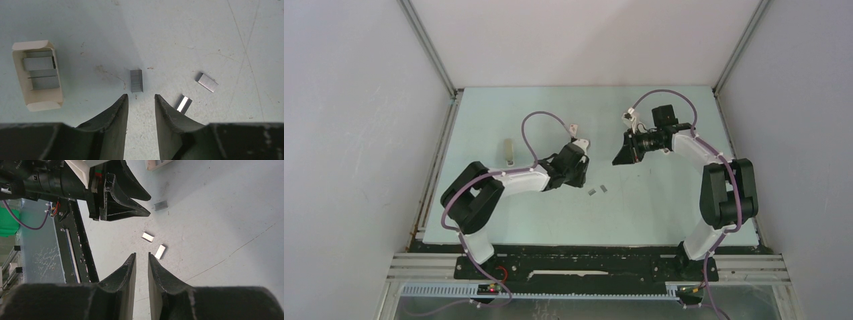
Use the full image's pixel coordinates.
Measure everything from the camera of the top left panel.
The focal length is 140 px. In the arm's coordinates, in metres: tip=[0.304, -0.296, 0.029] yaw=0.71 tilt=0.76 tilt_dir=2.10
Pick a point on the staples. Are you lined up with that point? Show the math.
Staples: pixel (136, 81)
Going straight down, the gripper lands at: (138, 93)
Offset right in the picture ≈ -0.002 m
Offset up in the picture ≈ 0.015 m
Picture right, in the arm's axes = (cos(yaw), sin(yaw)) = (cos(0.71), sin(0.71)) = (0.758, 0.652)
Picture up, in the arm's axes = (-sin(yaw), cos(yaw)) = (-0.652, 0.758)
Move = offset right * picture right + offset up * picture up = -0.002 * (0.758, 0.652) + 0.015 * (-0.652, 0.758) = (-0.011, 0.010) m
Target = tip + move = (0.304, -0.296) + (-0.011, 0.010) = (0.293, -0.286) m
Length of the move = sqrt((-0.011)^2 + 0.010^2) = 0.015 m
Lined up (within 0.02 m)? 0.015 < 0.02, so yes
